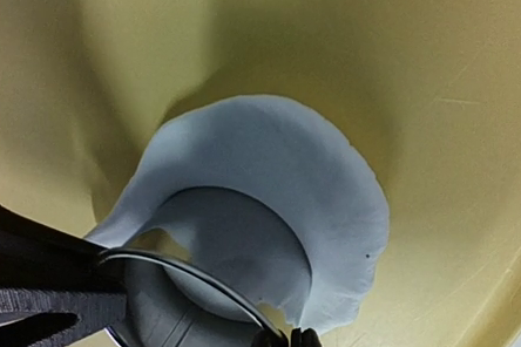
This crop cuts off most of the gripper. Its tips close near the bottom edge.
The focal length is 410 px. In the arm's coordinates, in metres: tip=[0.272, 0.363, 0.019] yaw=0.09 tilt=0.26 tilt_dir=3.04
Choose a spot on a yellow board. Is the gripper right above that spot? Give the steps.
Yellow board: at (472, 11)
Going straight down, the gripper lands at: (313, 304)
Offset right in the image ~ 0.030 m
Offset up in the image ~ 0.079 m
Image right, in the arm's axes = (cos(yaw), sin(yaw)) = (cos(0.09), sin(0.09)) = (0.996, 0.090)
Image up, in the arm's axes = (-sin(yaw), cos(yaw)) = (-0.090, 0.996)
Move = offset right * image right + offset up * image up = 0.030 * (0.996, 0.090) + 0.079 * (-0.090, 0.996) = (0.023, 0.081) m
Target = tip + move = (0.272, 0.363) + (0.023, 0.081) = (0.295, 0.444) m
Distance to move = sqrt(0.023**2 + 0.081**2) = 0.084 m
Lined up (within 0.02 m)? 0.084 >= 0.02, so no
